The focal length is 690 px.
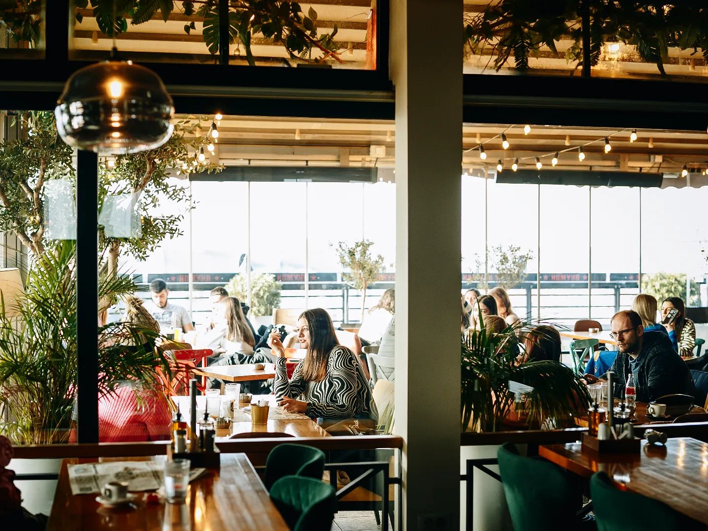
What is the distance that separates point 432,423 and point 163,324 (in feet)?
16.9

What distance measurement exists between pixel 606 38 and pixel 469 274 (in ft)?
21.8

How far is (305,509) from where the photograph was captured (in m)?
2.50

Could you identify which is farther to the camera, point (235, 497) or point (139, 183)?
point (139, 183)

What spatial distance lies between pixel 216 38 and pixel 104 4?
0.57 m

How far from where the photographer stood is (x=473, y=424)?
380 centimetres

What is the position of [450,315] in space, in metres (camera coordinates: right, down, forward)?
(0.50, 0.26, 3.58)

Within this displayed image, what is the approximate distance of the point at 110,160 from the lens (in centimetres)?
463

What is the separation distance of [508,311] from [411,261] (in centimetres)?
498

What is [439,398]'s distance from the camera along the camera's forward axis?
358 cm

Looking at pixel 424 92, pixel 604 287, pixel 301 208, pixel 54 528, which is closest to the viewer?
pixel 54 528

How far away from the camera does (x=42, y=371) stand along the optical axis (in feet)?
11.6

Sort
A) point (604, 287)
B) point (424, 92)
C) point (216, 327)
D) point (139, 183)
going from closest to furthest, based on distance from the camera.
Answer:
1. point (424, 92)
2. point (139, 183)
3. point (216, 327)
4. point (604, 287)

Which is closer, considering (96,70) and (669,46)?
(96,70)

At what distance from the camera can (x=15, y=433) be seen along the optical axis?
3.50m

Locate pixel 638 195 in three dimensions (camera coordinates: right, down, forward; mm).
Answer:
(4855, -1188, 11831)

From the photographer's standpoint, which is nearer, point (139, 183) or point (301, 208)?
point (139, 183)

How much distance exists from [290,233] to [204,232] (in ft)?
4.33

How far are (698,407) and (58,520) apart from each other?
436 cm

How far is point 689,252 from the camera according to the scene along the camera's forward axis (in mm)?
11635

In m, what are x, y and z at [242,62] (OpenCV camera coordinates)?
(-0.59, -1.07, 3.67)

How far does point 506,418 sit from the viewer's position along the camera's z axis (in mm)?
3894

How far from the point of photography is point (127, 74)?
7.47 feet
